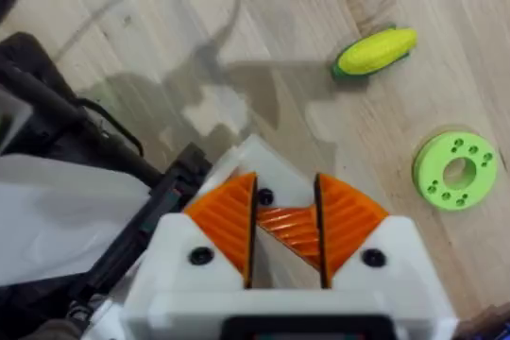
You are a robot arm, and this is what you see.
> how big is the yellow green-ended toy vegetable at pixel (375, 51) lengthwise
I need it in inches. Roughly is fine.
4 in
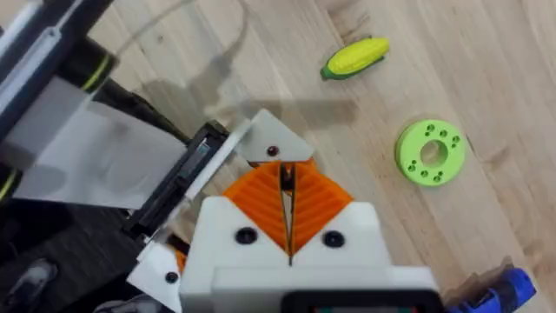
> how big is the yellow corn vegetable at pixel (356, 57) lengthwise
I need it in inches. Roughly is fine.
4 in
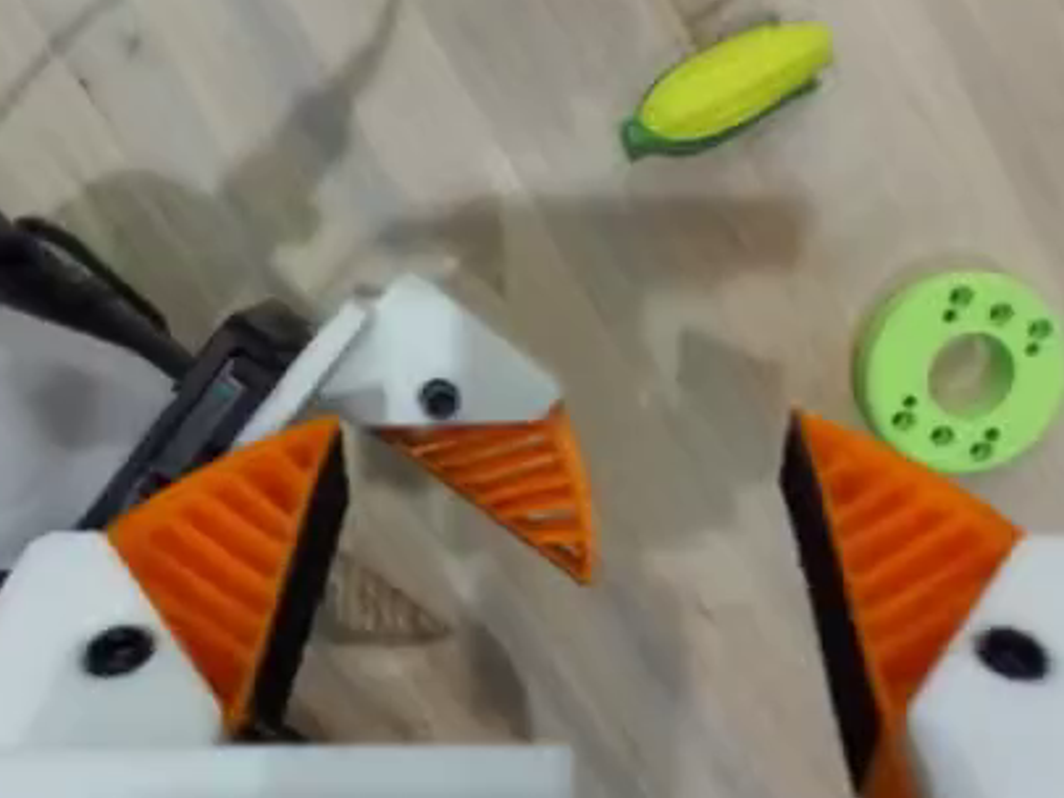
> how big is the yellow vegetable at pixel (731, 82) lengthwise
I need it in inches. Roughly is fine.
4 in
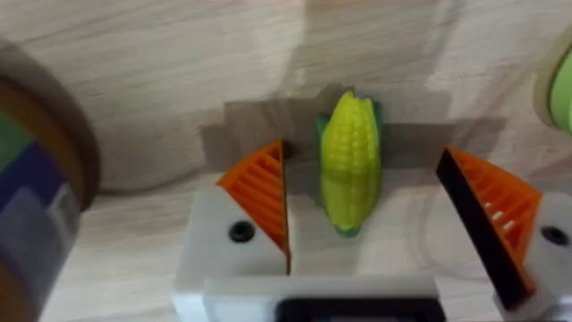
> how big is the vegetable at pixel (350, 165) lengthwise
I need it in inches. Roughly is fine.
4 in
